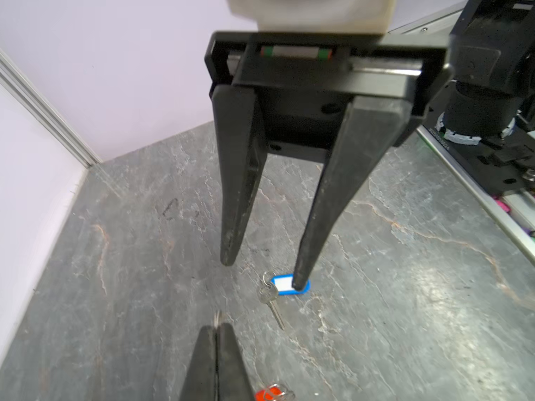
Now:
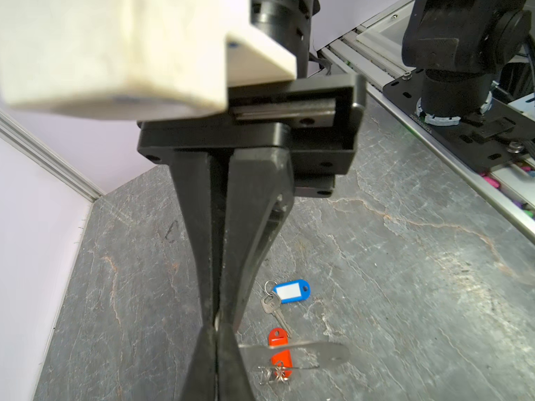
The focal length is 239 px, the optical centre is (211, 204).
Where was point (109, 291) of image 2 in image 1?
[98, 260]
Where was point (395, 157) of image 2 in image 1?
[409, 168]
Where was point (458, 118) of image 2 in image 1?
[479, 139]
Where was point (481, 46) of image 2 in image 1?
[521, 65]
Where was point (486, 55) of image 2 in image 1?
[522, 75]
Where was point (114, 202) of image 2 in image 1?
[111, 171]
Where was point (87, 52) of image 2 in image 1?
out of view
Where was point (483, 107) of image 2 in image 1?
[504, 131]
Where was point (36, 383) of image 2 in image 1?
[9, 342]
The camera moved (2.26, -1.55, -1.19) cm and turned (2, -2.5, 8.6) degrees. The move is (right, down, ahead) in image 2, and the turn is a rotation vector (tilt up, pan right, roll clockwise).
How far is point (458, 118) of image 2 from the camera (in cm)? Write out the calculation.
In image 1: (479, 139)
Lens distortion: small, but non-square pixels can throw off triangulation
Estimated depth ≈ 29.4 cm
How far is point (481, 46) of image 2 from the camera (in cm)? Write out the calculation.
In image 1: (521, 65)
Lens distortion: small, but non-square pixels can throw off triangulation
Estimated depth ≈ 22.6 cm
